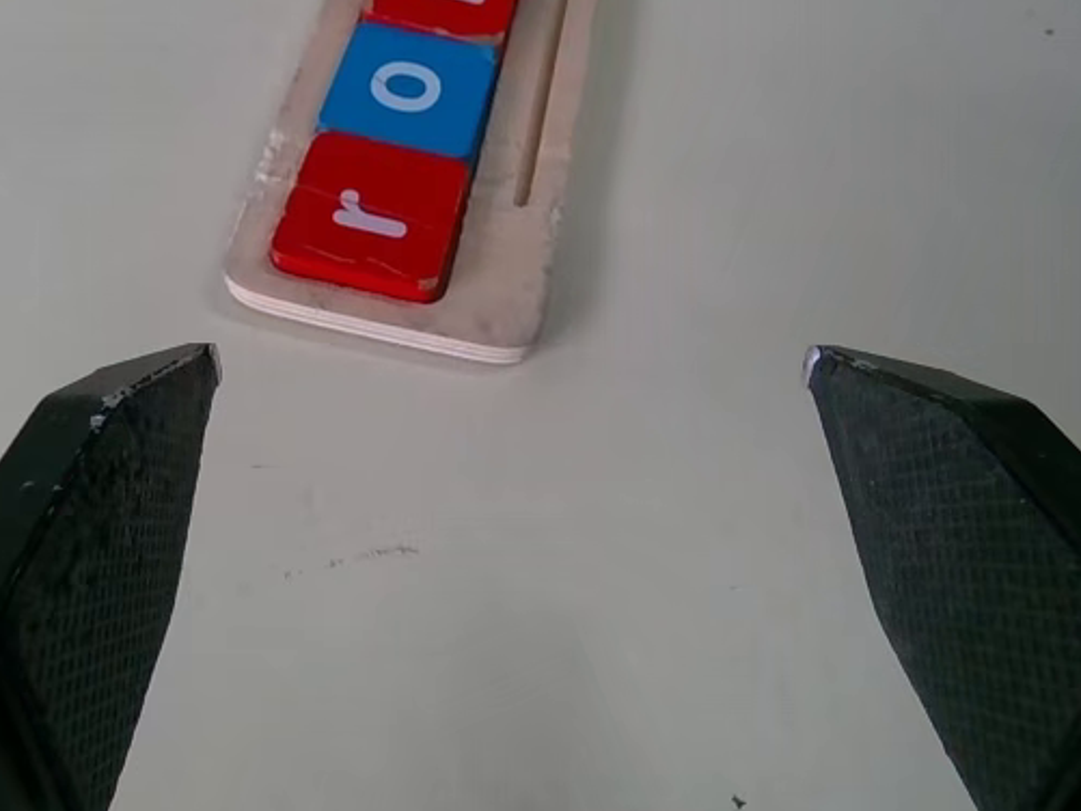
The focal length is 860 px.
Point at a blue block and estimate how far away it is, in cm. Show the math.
Position in the image: (413, 91)
Endpoints: (338, 73), (487, 106)
Apparent size = sqrt((487 - 338)**2 + (106 - 73)**2) = 153 px
True size ~ 3.0 cm
Depth = focal length * true size / apparent size = 860 * 3.0 / 153 = 16.9 cm
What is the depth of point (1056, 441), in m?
0.071
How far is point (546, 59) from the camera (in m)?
0.180
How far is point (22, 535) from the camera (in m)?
0.060
